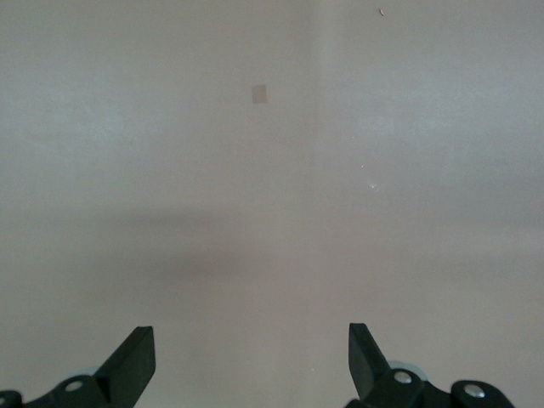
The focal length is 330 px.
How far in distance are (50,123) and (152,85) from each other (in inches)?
7.68

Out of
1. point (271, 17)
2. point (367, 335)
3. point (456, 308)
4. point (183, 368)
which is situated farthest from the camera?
point (183, 368)

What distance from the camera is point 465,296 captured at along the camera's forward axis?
0.58 m

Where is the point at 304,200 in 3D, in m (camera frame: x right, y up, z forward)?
(0.052, 0.013, 0.570)

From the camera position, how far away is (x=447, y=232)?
568 millimetres

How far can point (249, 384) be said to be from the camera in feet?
2.08

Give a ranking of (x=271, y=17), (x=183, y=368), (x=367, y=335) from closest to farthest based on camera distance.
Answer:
(x=367, y=335)
(x=271, y=17)
(x=183, y=368)

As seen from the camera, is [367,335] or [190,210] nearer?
[367,335]

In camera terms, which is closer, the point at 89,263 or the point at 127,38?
the point at 127,38

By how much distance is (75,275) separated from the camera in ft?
2.01

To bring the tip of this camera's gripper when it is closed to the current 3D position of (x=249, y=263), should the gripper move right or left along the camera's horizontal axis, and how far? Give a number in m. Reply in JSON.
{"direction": "left", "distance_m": 0.035}

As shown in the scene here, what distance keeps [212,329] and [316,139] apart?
15.62 inches

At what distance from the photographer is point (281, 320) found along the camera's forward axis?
1.997 ft

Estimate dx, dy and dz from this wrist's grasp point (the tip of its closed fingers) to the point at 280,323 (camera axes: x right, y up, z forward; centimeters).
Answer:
(2.2, -15.2, 44.6)

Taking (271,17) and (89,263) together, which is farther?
(89,263)

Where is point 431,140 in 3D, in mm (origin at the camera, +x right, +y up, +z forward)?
(260, 111, 544)

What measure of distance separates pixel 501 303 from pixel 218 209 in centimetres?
53.0

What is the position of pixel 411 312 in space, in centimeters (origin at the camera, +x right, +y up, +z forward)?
(24.9, -19.0, 59.5)

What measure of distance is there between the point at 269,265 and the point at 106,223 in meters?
0.30

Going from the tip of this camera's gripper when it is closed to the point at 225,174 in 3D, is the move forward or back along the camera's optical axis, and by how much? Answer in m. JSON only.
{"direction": "forward", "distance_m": 0.405}

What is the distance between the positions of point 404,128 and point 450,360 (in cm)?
43.5

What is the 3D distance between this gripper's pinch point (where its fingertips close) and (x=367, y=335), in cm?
5.6

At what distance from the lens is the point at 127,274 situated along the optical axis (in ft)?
2.00

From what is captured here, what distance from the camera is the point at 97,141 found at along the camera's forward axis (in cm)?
57.0

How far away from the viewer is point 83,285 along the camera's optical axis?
615 millimetres

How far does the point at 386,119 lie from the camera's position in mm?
541

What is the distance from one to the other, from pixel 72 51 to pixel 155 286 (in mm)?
428
